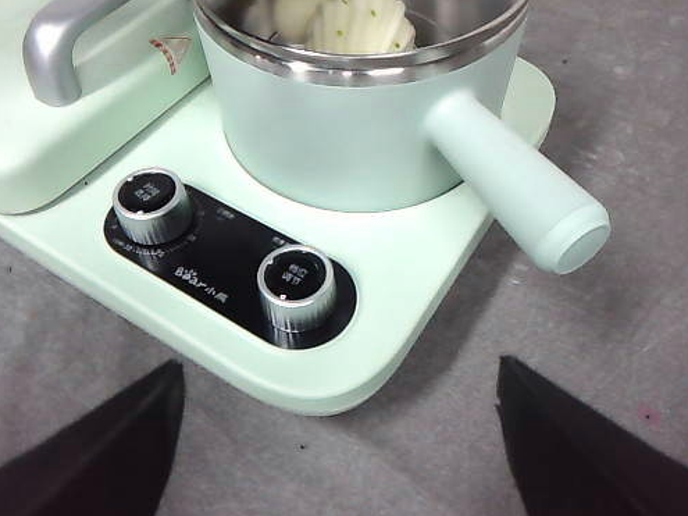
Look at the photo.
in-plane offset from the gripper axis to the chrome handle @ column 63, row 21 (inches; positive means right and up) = (-5.1, 2.2)
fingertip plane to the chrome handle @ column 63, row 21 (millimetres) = 207
